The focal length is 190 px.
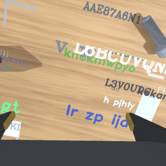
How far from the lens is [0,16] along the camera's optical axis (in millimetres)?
208

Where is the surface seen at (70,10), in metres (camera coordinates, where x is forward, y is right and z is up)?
(0.208, -0.014, 0.081)

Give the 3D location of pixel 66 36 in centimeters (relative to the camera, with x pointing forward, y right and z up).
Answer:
(21.7, -2.0, 5.5)

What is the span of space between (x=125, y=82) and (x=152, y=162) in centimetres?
18.4

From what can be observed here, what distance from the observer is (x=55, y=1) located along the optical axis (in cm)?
20.4

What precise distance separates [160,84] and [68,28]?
138 mm

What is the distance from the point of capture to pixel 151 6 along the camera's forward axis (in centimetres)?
20.7

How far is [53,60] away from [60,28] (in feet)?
0.13

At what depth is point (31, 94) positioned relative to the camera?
0.24 meters

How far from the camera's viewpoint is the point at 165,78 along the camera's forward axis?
0.24 m

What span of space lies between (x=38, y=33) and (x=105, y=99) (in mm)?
118

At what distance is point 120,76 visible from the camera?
236 millimetres

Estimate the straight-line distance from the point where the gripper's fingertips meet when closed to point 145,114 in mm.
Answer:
154

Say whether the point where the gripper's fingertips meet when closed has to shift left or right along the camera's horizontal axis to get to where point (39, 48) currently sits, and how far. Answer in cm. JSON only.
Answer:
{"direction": "left", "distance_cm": 4.3}

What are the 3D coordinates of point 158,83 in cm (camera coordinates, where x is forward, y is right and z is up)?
(24.1, 9.8, -0.1)

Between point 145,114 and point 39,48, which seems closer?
point 39,48

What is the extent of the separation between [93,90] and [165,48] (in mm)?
98

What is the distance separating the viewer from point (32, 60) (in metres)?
0.23

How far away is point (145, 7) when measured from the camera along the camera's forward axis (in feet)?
0.68

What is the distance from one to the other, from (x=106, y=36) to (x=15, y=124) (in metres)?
0.17

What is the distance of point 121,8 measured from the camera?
0.21 metres
